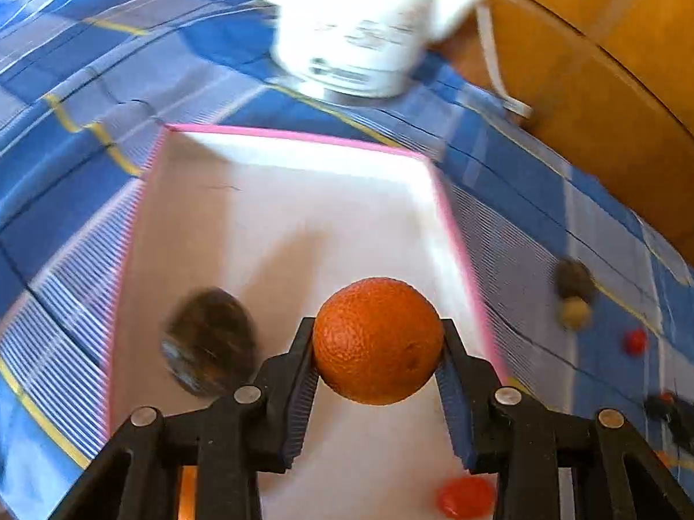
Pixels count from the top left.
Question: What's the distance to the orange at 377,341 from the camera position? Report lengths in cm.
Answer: Depth: 8.8 centimetres.

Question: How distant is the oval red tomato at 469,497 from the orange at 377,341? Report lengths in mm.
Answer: Around 114 millimetres.

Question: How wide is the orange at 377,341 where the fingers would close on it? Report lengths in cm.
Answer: Somewhere near 3.6 centimetres.

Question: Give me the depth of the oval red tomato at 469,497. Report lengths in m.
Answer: I'd estimate 0.129 metres.

